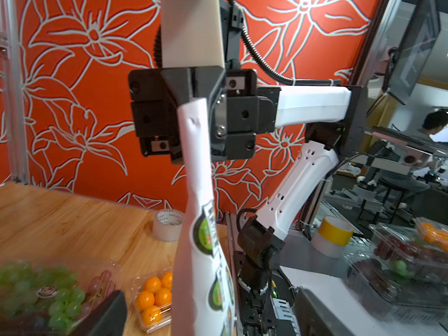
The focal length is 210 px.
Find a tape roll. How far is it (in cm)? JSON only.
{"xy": [168, 225], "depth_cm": 56.6}
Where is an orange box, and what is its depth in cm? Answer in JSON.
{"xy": [154, 301], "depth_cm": 37.7}
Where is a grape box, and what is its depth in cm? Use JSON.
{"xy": [27, 298], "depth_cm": 28.6}
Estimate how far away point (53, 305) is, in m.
0.288
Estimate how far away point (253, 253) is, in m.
0.429
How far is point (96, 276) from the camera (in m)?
0.354
